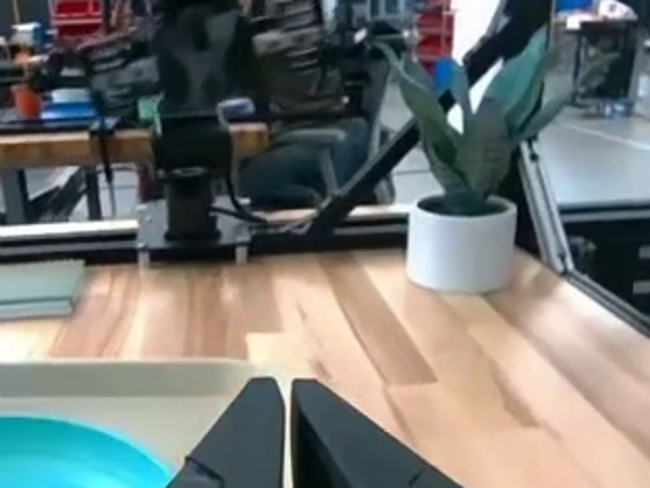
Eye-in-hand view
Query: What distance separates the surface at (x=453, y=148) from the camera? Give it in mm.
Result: ~636 mm
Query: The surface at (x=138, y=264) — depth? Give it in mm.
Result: ~725 mm
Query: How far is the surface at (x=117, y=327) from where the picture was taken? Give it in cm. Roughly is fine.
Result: ~57 cm
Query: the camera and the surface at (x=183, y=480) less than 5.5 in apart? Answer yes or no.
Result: Yes
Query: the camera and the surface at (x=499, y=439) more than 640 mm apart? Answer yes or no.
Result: No
